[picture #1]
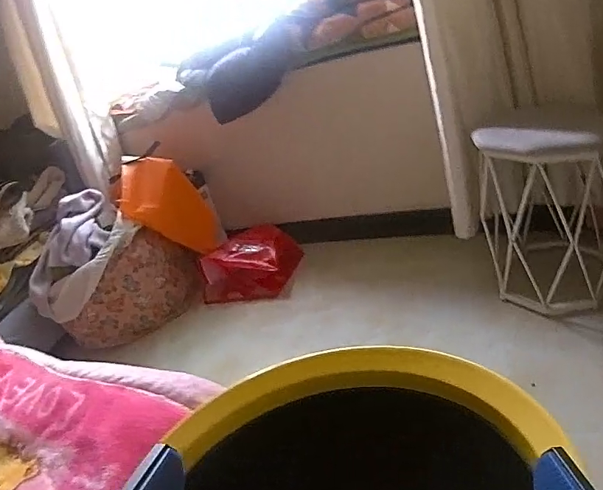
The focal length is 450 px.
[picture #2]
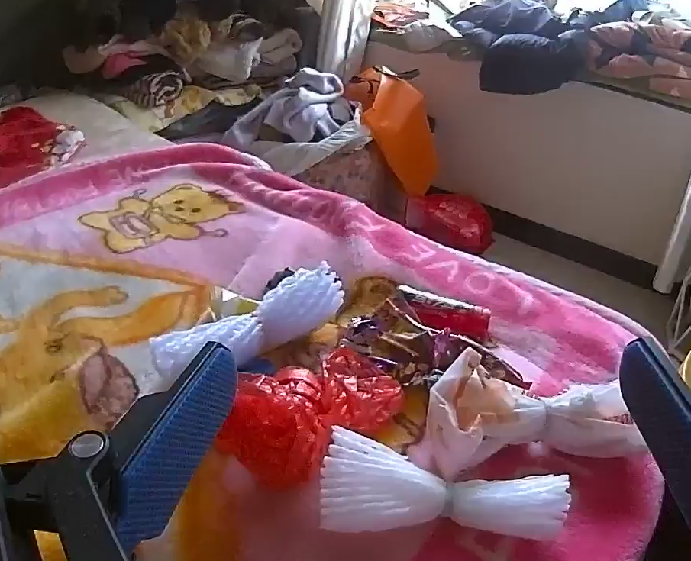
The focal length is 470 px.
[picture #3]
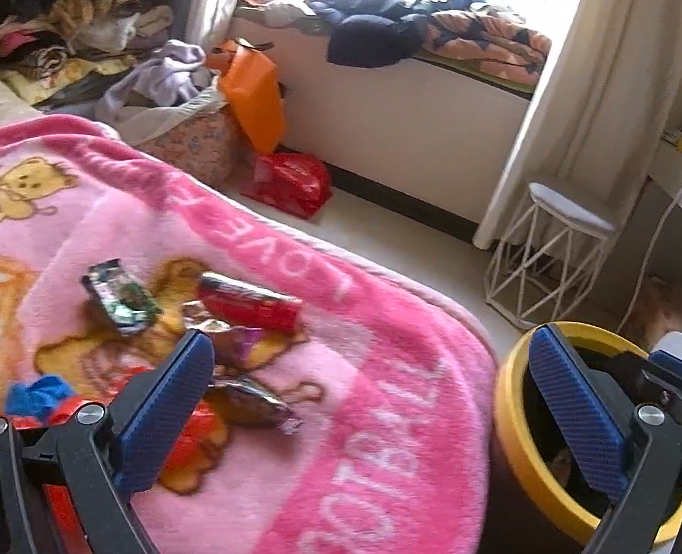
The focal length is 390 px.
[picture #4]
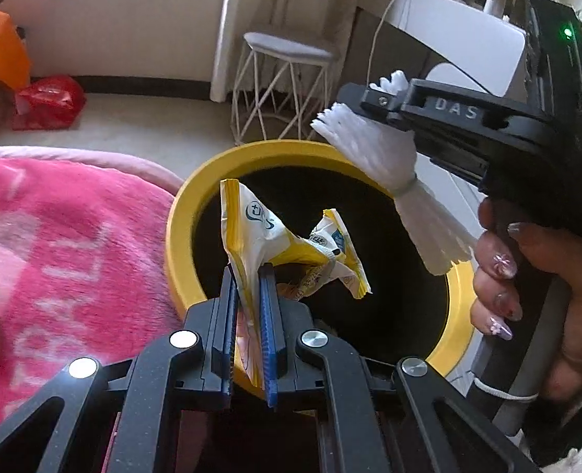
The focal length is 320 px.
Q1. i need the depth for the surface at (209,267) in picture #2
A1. 0.50 m.

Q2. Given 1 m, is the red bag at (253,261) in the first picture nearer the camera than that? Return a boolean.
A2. False

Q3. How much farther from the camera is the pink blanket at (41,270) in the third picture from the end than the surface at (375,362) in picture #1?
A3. 0.18 m.

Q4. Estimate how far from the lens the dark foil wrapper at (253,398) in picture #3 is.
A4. 0.26 m.

